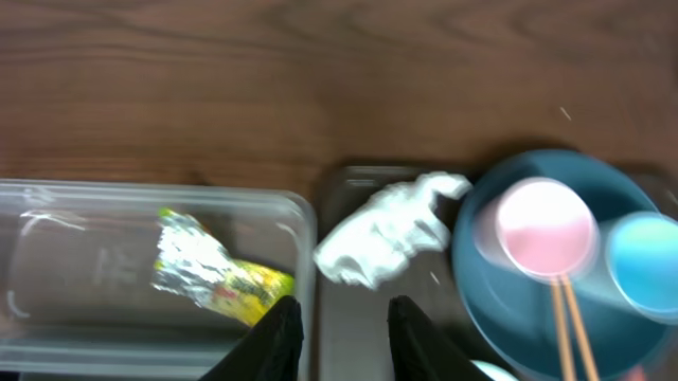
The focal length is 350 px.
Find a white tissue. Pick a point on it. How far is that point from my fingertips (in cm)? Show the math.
Where the fingertips would meet: at (338, 312), depth ~ 9.5 cm
White tissue: at (394, 228), depth ~ 32.8 cm
Forward = object depth - fingertip depth = 32.8 - 9.5 = 23.3 cm
Right of the fingertips ~ 5.1 cm
Down from the fingertips ~ 0.2 cm
Total distance = sqrt(forward**2 + right**2 + down**2) = sqrt(23.3**2 + 5.1**2 + 0.2**2) = 23.9 cm
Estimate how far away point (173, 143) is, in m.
0.37
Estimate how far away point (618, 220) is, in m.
0.27
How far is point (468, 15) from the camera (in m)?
0.40
